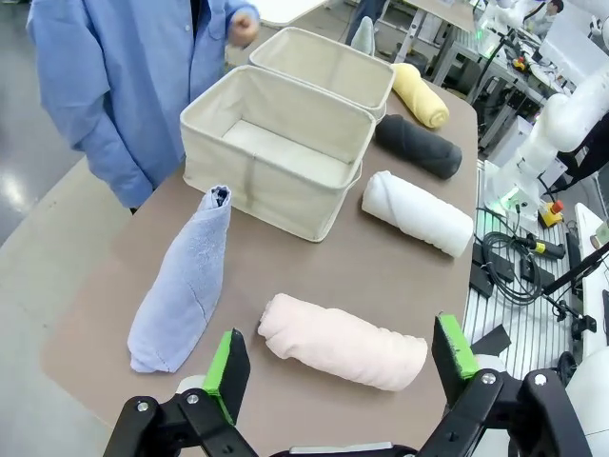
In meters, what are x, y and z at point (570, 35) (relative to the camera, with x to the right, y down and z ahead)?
(1.981, -1.462, 1.675)

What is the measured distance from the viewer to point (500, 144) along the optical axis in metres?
2.041

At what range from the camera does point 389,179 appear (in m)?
0.604

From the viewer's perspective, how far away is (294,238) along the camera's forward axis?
0.584 meters

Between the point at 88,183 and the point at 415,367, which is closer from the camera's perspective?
the point at 415,367

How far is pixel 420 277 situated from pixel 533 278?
514 mm

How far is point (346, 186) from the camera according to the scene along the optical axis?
480 millimetres

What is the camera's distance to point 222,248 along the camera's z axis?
1.338 ft

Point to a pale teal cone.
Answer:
[363, 35]

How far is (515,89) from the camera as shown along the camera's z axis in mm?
2031

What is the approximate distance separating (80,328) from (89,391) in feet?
0.311

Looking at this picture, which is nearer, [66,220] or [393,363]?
[393,363]

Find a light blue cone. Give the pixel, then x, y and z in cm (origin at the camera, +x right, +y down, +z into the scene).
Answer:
(184,283), at (-13.8, 5.8, 37.9)

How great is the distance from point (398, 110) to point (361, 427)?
0.772 metres

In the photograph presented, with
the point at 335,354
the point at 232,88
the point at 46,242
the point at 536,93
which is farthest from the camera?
the point at 536,93

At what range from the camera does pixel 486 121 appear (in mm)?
2403

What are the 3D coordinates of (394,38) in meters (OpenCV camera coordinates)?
(1.057, -2.256, 3.472)

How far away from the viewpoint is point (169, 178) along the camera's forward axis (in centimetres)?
59.5

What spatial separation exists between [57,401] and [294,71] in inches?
56.93
